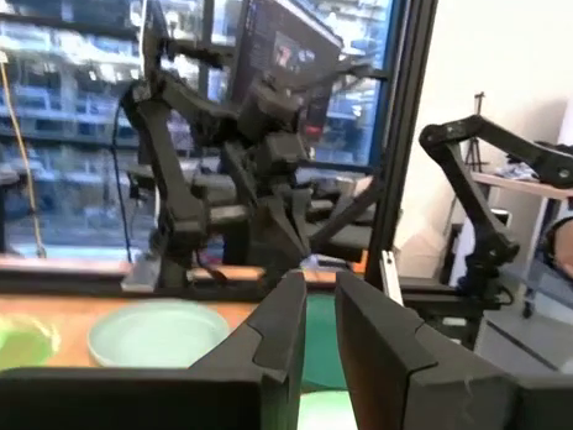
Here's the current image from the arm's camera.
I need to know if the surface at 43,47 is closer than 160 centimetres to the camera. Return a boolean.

False

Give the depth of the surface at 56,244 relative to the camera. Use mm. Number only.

3098

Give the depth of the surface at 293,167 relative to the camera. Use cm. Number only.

46.0

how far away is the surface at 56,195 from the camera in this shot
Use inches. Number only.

122.1

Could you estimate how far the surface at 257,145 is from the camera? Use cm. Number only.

50.0

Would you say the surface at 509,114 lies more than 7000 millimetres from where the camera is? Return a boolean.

False

